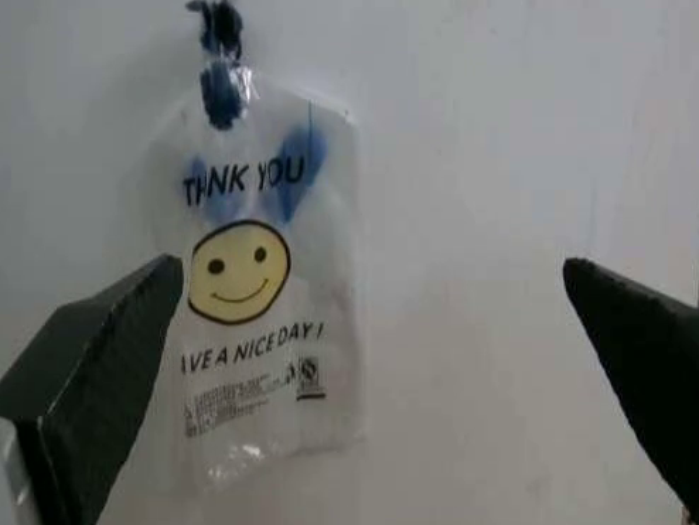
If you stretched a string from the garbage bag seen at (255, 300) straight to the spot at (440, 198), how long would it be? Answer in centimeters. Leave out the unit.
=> 24.0
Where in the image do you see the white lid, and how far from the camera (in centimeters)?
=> no white lid in this image
